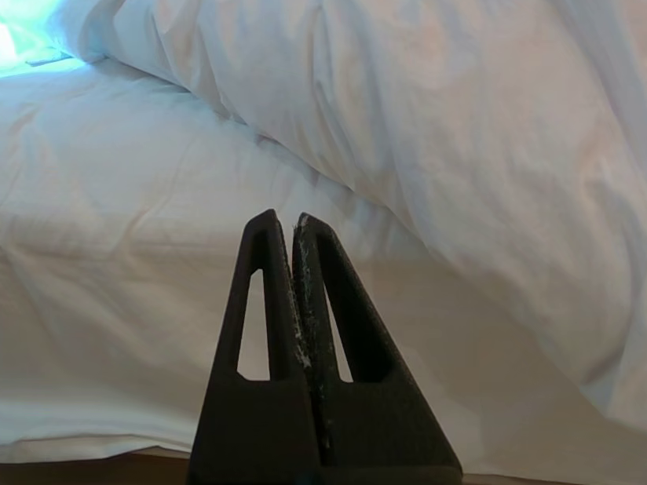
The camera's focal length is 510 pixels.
Prompt: From the camera, how far is the spot at pixel (319, 34) in centimetres? Use a full sentence.
Response: The distance between the camera and the spot at pixel (319, 34) comes out to 33.9cm.

Prompt: Need depth of the spot at pixel (327, 118) from the camera. I need it in centimetres. Tell me briefly.
Response: The camera depth at the spot at pixel (327, 118) is 33.2cm.

Prompt: Checking: how far is the spot at pixel (581, 298) from my camera right now in centimetres? Answer in a sentence.
Response: Seen from the camera, the spot at pixel (581, 298) lies at a depth of 29.1cm.

Prompt: Depth reading at the spot at pixel (409, 126) in centimetres? Tell me briefly.
Response: The depth of the spot at pixel (409, 126) is 29.9cm.

Prompt: Identify the one closer to the camera: the spot at pixel (543, 169) or the spot at pixel (191, 385). Answer in a sentence.
Response: In this photo, of the spot at pixel (543, 169) and the spot at pixel (191, 385), the one closer to the camera is the spot at pixel (543, 169).

Prompt: How much distance separates the camera from the spot at pixel (473, 411) in centimetres? Answer in a sentence.
Response: The z-distance from the camera to the spot at pixel (473, 411) is 42.7cm.

Prompt: So how far is the spot at pixel (327, 118) from the spot at pixel (473, 411) in centimetres? Answer in a sentence.
Response: The estimated distance from the spot at pixel (473, 411) to the spot at pixel (327, 118) is 26.5cm.

